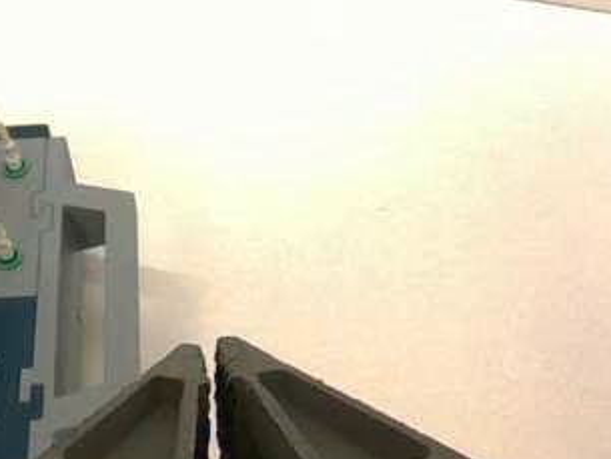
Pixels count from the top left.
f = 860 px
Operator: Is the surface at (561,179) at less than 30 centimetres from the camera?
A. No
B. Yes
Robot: A
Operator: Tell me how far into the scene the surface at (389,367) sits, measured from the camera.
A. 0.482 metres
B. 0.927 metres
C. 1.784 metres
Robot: A
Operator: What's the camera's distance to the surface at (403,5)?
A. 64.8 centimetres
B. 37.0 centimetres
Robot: A
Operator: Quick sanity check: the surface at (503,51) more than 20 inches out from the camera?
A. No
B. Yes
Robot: B
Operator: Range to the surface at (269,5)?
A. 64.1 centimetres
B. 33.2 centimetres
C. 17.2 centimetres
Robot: A
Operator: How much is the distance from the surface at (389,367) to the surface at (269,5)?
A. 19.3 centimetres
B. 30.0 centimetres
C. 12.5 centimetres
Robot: B
